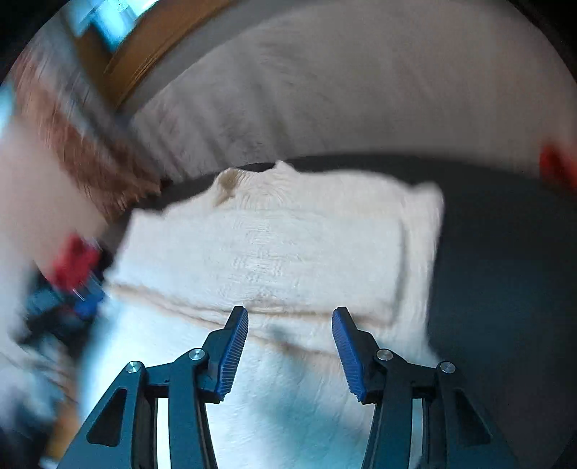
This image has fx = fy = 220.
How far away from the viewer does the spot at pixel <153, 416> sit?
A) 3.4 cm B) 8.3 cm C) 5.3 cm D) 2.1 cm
C) 5.3 cm
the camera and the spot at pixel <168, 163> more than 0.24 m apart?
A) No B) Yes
B) Yes
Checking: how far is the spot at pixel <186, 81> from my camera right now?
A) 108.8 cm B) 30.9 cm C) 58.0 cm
B) 30.9 cm
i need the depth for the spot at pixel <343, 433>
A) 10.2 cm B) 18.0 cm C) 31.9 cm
A) 10.2 cm
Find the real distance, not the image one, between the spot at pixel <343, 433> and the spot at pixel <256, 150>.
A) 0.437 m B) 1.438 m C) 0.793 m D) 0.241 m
A) 0.437 m
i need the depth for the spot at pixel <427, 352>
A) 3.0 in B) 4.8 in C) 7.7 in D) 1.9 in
B) 4.8 in
